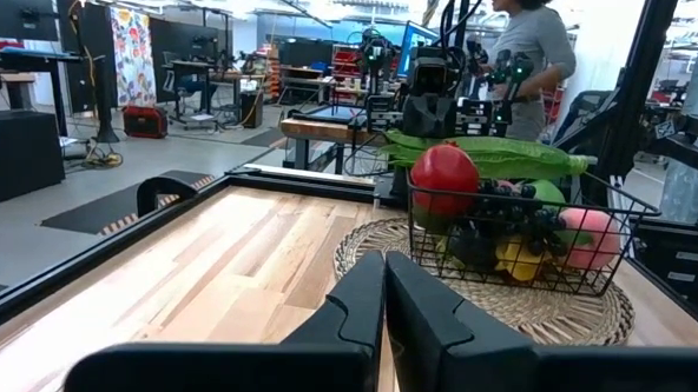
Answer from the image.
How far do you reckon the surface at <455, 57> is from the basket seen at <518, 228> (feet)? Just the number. 1.0
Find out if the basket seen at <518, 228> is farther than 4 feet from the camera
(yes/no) no
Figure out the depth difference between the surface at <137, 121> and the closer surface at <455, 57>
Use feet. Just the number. 13.5
